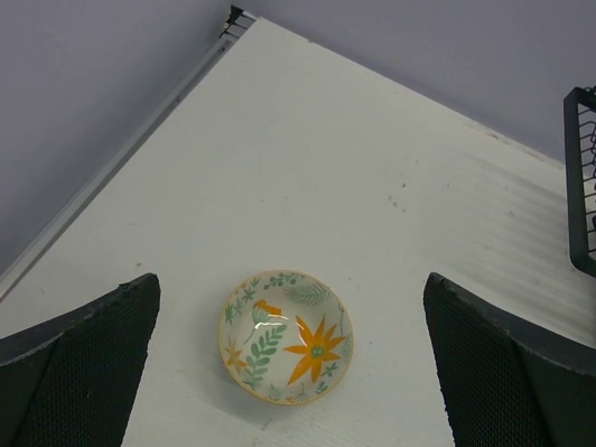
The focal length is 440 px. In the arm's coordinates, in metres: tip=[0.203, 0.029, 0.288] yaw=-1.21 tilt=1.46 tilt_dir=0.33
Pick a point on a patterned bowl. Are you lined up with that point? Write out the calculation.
Patterned bowl: pixel (285, 326)
Spot straight below the gripper: (218, 445)
Offset right in the picture: about 0.052 m
Offset up in the picture: about 0.109 m
Picture right, in the arm's axes = (cos(yaw), sin(yaw)) = (cos(-1.21), sin(-1.21)) = (0.353, -0.936)
Picture up, in the arm's axes = (-sin(yaw), cos(yaw)) = (0.936, 0.353)
Move = offset right * picture right + offset up * picture up = 0.052 * (0.353, -0.936) + 0.109 * (0.936, 0.353) = (0.120, -0.010) m
Goal = tip + move = (0.203, 0.029) + (0.120, -0.010) = (0.323, 0.019) m
Length of the move = sqrt(0.120^2 + (-0.010)^2) = 0.120 m
Lined up (within 0.02 m)? 0.120 >= 0.02, so no
